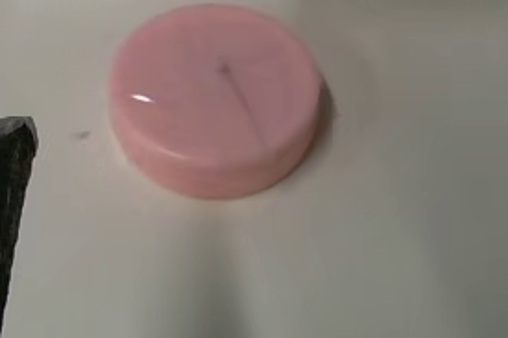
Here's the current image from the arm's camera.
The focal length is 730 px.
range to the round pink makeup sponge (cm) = 18.7
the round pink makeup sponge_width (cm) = 5.3
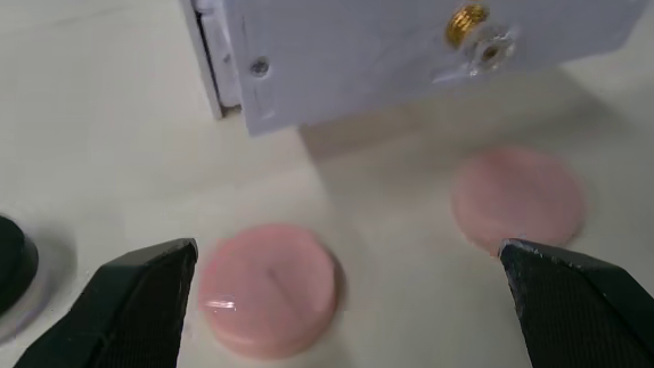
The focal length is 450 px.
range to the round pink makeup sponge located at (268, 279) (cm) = 17.9
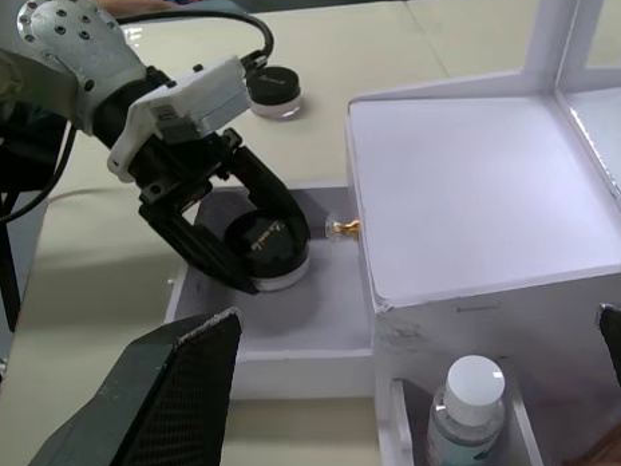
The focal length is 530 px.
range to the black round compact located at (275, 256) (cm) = 34.0
